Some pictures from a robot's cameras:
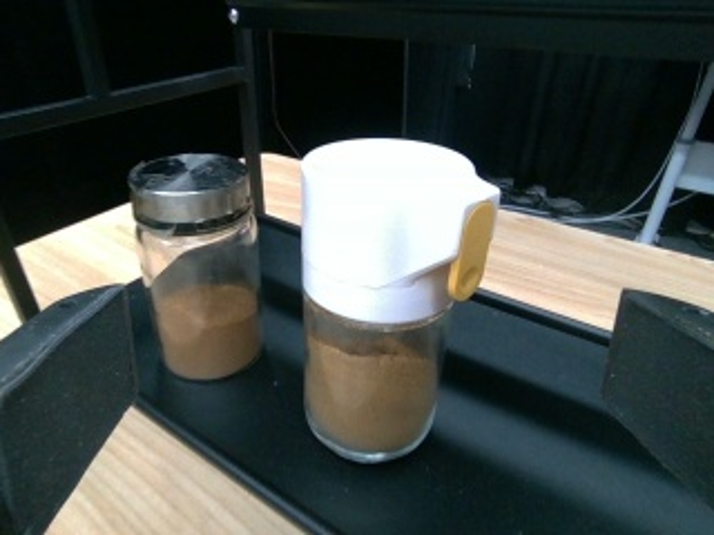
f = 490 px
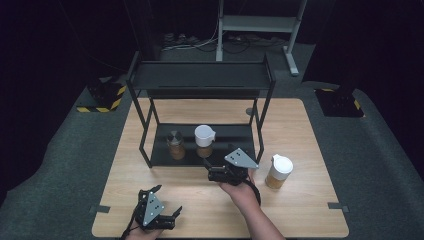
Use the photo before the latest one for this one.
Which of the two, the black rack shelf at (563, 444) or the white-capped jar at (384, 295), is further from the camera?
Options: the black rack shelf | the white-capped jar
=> the black rack shelf
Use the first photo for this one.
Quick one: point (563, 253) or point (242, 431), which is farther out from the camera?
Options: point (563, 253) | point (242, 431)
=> point (563, 253)
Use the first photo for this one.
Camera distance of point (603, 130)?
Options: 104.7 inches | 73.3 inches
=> 73.3 inches
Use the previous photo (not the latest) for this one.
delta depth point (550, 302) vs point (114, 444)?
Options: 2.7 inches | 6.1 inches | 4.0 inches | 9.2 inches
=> 4.0 inches
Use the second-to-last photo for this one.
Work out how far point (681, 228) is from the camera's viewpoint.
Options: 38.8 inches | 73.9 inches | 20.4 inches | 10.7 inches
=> 73.9 inches
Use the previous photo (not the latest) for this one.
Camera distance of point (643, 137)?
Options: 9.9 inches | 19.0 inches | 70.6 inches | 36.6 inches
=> 70.6 inches
